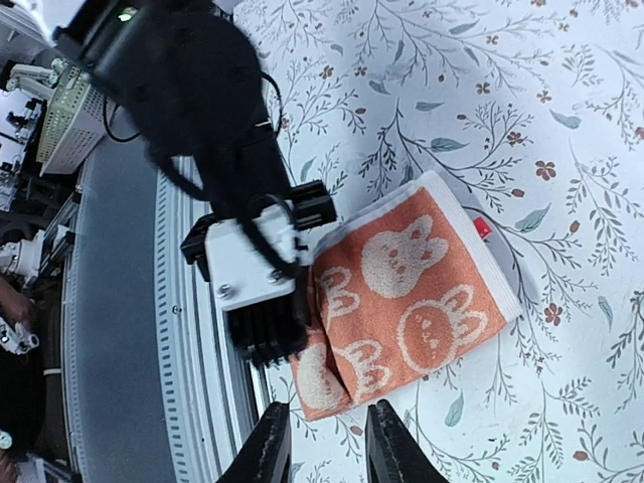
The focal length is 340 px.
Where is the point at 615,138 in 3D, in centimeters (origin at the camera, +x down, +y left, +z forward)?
(-7.6, -22.1, 18.7)

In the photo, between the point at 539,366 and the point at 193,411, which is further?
the point at 193,411

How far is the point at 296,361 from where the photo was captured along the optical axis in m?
0.246

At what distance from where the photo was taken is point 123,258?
48.9 cm

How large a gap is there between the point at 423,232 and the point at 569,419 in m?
0.169

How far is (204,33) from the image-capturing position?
108 mm

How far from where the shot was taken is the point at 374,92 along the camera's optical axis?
31.4cm

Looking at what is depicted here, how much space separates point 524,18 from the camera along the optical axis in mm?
246

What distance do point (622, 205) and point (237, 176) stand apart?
0.858 feet

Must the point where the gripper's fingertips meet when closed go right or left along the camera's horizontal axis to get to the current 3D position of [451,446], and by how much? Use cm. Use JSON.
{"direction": "right", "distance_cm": 8.8}

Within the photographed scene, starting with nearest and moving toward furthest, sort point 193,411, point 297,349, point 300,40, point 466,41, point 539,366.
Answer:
point 297,349 → point 539,366 → point 466,41 → point 193,411 → point 300,40

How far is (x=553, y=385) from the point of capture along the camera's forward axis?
17.6 centimetres

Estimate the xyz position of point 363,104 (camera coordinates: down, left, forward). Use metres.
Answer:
(-0.132, -0.039, 0.317)

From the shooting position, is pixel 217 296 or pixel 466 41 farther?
pixel 466 41

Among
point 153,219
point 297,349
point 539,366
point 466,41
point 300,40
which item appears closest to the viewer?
point 297,349

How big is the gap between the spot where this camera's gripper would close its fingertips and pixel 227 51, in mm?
130

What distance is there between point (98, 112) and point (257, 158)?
29.50 inches

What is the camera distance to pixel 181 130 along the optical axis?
119 millimetres

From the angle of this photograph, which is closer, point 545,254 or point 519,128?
point 545,254

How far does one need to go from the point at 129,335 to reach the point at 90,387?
18.9cm

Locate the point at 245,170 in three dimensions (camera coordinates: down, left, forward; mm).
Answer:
(-40, 46, 195)

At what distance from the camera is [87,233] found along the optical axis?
2.027ft

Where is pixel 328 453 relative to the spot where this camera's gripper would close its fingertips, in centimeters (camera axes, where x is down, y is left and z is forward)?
(12.2, -0.3, 15.0)

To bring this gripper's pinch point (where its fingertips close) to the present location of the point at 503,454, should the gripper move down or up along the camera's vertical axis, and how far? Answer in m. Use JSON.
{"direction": "down", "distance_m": 0.093}

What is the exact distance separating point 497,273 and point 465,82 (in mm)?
175

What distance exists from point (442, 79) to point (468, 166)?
94mm

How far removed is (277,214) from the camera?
198 millimetres
